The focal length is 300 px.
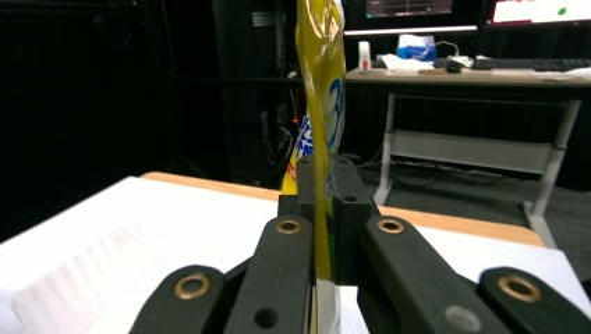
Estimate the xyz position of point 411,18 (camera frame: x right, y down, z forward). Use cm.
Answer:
(54.4, -68.9, 140.2)

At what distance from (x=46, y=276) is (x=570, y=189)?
238.2 cm

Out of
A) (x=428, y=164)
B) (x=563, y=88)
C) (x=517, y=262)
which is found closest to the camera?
(x=517, y=262)

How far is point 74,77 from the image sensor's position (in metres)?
1.16

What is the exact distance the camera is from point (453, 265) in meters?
0.39

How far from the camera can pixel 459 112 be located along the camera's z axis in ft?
5.58

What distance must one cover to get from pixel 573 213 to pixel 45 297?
6.994 feet

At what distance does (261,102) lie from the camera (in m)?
1.78

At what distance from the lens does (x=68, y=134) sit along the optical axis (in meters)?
1.17

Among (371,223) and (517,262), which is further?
(517,262)

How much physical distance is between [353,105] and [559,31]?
107.1 centimetres

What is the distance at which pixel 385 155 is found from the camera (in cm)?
168.7

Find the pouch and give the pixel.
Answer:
[321, 84]

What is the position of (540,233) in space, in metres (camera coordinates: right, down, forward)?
(1.126, 0.306, 1.380)

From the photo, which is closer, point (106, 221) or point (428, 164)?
point (106, 221)

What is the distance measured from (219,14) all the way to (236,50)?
7.29 inches

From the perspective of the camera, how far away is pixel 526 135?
61.65 inches

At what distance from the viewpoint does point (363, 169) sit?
212.4 cm
